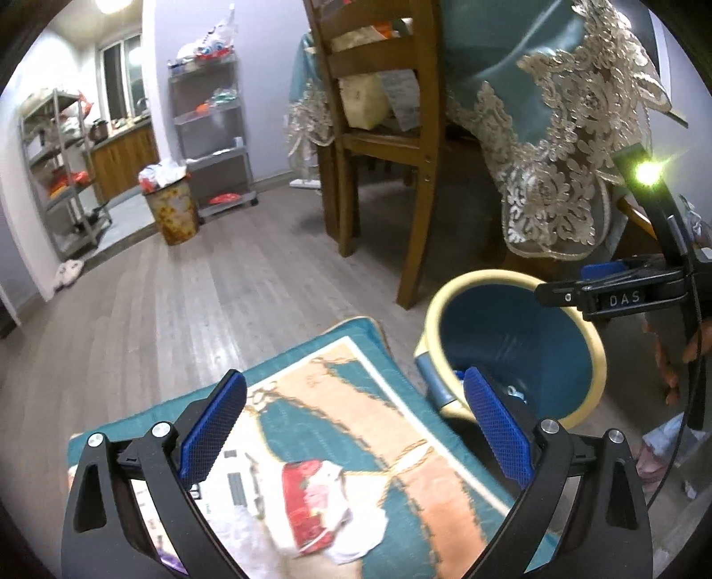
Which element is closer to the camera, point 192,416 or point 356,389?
point 192,416

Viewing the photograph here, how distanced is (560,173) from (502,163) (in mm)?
144

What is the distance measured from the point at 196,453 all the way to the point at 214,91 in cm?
148.4

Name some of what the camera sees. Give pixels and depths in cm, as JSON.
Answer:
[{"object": "patterned mat", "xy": [401, 428], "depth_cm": 25.1}, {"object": "crumpled red-and-white wrapper", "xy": [318, 503], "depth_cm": 17.8}]

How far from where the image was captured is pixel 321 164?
2.725ft

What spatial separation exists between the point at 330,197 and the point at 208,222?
75.3 cm

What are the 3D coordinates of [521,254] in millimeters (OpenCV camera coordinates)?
(271, -66, 392)

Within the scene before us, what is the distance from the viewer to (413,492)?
20.0 cm

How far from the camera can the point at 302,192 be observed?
1.408m

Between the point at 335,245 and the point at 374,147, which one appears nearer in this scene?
the point at 374,147

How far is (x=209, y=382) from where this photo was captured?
1.814 ft

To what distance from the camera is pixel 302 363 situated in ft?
1.035

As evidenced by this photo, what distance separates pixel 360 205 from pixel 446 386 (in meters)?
1.099

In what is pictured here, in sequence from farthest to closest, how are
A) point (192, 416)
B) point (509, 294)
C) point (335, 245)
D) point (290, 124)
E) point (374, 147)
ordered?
point (335, 245) → point (290, 124) → point (374, 147) → point (509, 294) → point (192, 416)

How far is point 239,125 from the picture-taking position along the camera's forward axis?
1.129m

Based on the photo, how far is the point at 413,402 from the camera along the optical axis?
271 mm

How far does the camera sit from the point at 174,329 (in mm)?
680

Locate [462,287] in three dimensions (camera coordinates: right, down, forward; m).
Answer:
(0.148, -0.011, 0.368)
